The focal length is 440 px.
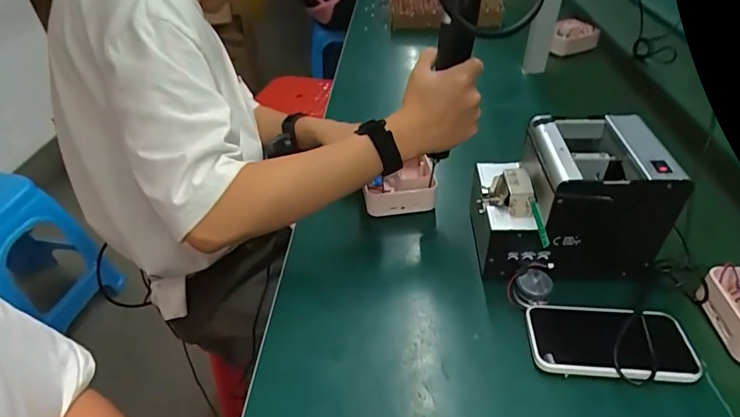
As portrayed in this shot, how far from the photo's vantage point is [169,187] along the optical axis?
44.9cm

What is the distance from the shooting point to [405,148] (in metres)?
0.497

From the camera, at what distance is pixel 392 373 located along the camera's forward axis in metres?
0.443

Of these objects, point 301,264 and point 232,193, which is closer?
point 232,193

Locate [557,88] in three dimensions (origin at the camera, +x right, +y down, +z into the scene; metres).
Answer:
(0.421, -0.268, 0.992)

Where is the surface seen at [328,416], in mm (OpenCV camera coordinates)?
(-42, 207, 440)

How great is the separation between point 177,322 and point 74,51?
40.4 cm

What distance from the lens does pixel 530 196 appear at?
0.481m

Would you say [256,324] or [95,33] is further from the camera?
[256,324]

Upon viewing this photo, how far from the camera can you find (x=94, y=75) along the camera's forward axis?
0.508 m

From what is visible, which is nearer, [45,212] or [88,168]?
[88,168]

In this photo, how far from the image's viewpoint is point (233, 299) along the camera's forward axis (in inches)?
27.03

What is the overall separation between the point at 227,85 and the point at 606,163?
577 millimetres

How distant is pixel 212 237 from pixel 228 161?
3.31 inches

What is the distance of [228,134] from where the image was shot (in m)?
0.485

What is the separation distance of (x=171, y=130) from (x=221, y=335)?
0.330 metres

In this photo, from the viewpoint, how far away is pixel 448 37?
0.460 meters

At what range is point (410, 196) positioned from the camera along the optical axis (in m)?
0.584

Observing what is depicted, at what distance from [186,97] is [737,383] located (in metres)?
0.619

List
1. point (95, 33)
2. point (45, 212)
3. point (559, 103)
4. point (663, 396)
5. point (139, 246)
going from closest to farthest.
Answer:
point (663, 396) → point (95, 33) → point (139, 246) → point (559, 103) → point (45, 212)

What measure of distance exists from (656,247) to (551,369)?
17.7 cm

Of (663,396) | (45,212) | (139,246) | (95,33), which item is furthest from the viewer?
(45,212)

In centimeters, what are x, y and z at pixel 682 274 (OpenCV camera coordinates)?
(34.9, 7.3, 49.4)
